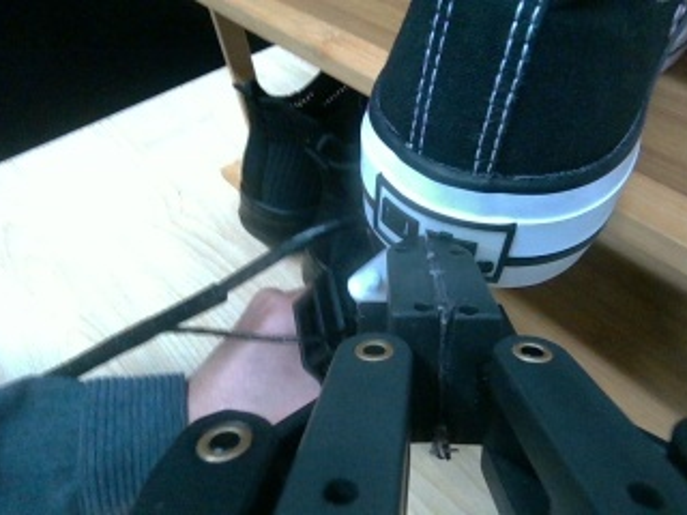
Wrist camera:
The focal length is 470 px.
<question>Pixel <183, 149> vs pixel <600, 172>: is the first one farther from the camera?</question>
<answer>Yes.</answer>
<question>Determine the distance from pixel <600, 172> to pixel <104, 449>. I need it in mm.</question>
<answer>Roughly 234 millimeters.</answer>
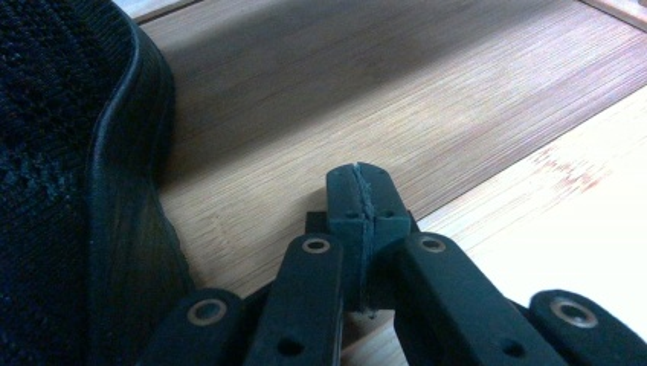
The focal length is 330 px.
<question>Pixel <333, 189> vs pixel <159, 49>: is the first one farther from the camera?</question>
<answer>No.</answer>
<question>Determine the distance from pixel <530, 211> to pixel <333, 189>. I need it in mm.</question>
<answer>Roughly 71 millimeters.</answer>
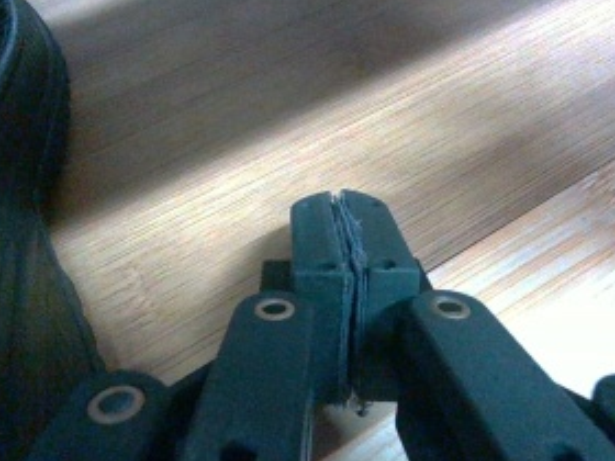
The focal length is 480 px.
<question>Pixel <596, 244> vs pixel <262, 389>: is the first one farther from the camera?</question>
<answer>Yes.</answer>
<question>Determine the distance from pixel <530, 231> to pixel <179, 71>. I need it in mm.</question>
<answer>Roughly 117 millimeters.</answer>
